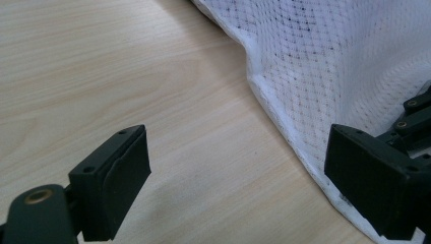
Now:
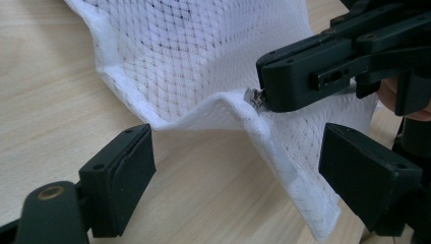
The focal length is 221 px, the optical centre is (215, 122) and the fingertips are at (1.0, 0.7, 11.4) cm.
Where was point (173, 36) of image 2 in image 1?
[301, 47]
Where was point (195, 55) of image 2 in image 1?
[323, 63]
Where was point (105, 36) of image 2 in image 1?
[254, 52]
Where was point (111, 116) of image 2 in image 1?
[255, 116]
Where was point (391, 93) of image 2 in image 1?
out of view
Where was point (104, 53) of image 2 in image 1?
[253, 65]
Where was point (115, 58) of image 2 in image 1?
[259, 68]
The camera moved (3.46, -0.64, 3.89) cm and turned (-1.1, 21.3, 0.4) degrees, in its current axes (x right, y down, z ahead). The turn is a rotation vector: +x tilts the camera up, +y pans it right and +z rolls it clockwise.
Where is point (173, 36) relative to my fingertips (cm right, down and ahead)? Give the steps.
In image 1: (301, 47)
Lens distortion: small
Corrected for the turn = (301, 47) rotated by (1.1, -21.3, -0.4) degrees = (215, 47)
Disparity in x = 215 - 173 = 42 px
Pixels from centre = 215 - 215 = 0 px
Depth = (focal length × move right - pixels from centre × move ahead) / disparity = (221 × 3.46 - 0 × 3.89) / 42 = (764.66 - 0) / 42 = 764.66 / 42 = 18.2 cm
Right of the camera = (x - centre x) × depth / focal length = (173 - 215) × 18.2 / 221 = -3.5 cm
Down from the camera = (y - centre y) × depth / focal length = (36 - 122) × 18.2 / 221 = -7.1 cm
Offset = (right, down, depth) - fingertips = (-3.5, -7.1, 18.2) - (1.0, 0.7, 11.4) = (-4.5, -7.8, 6.8) cm
Is that point where the fingertips would close? no
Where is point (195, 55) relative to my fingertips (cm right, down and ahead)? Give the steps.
In image 1: (323, 63)
Lens distortion: small
Corrected for the turn = (323, 63) rotated by (1.1, -21.3, -0.4) degrees = (233, 64)
Disparity in x = 233 - 195 = 38 px
Pixels from centre = 233 - 215 = 18 px
Depth = (focal length × move right - pixels from centre × move ahead) / disparity = (221 × 3.46 - 18 × 3.89) / 38 = (764.66 - 70.02) / 38 = 694.64 / 38 = 18.3 cm
Right of the camera = (x - centre x) × depth / focal length = (195 - 215) × 18.3 / 221 = -1.7 cm
Down from the camera = (y - centre y) × depth / focal length = (55 - 122) × 18.3 / 221 = -5.5 cm
Offset = (right, down, depth) - fingertips = (-1.7, -5.5, 18.3) - (1.0, 0.7, 11.4) = (-2.7, -6.2, 6.9) cm
Is that point where the fingertips would close? no
